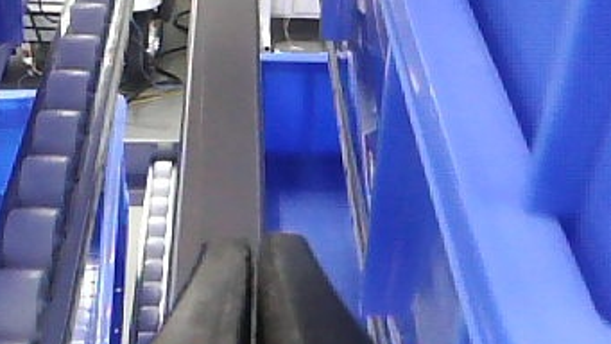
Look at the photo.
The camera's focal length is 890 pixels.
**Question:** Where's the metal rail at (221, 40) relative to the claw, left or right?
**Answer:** left

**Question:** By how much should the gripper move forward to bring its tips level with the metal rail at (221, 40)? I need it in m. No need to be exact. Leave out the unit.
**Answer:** 0.39

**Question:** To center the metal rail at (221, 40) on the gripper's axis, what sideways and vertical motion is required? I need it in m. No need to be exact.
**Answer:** 0.01 left / 0.09 down

